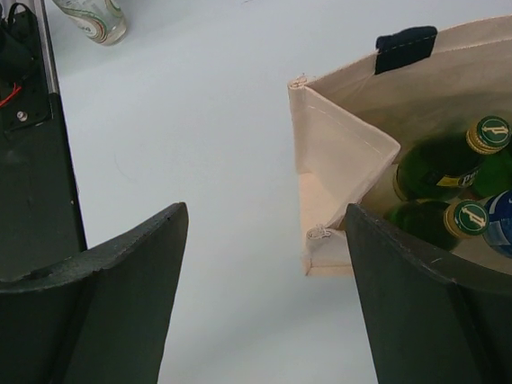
Distance from the jaw tips to the bag at (429, 82) along the approach axis? No need to be exact. Use a full sentence.
The forward offset of the bag at (429, 82) from the gripper's fingertips along the gripper's pointing direction is 14 cm.
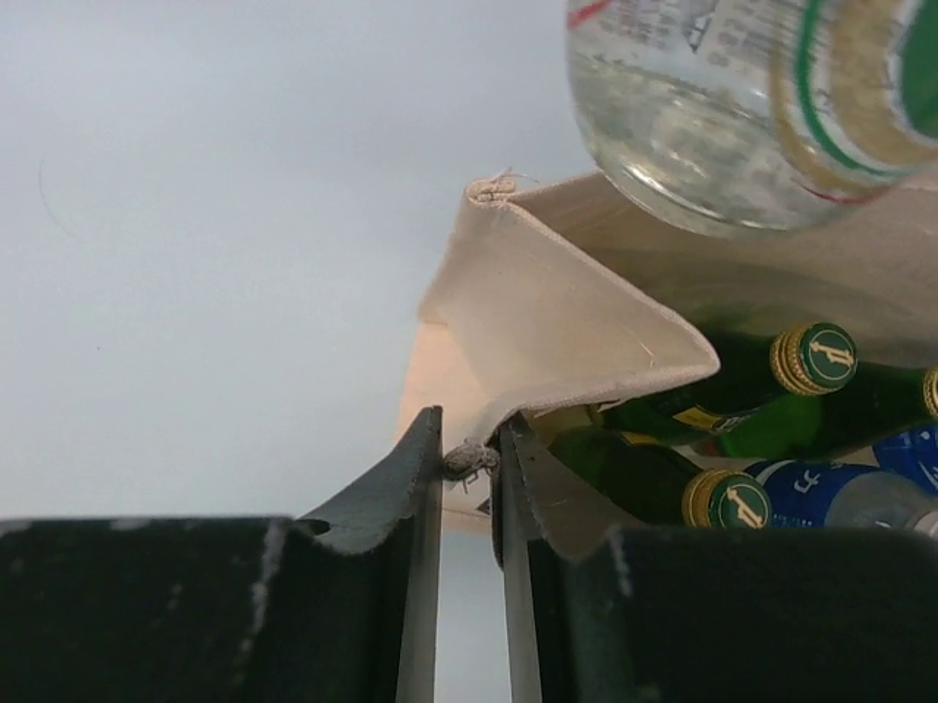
Distance from the jaw tips to the green beverage bottle at (809, 362) along the approach axis? No need to be exact. Use a full sentence.
The forward offset of the green beverage bottle at (809, 362) from the gripper's fingertips along the gripper's pointing direction is 5 cm.
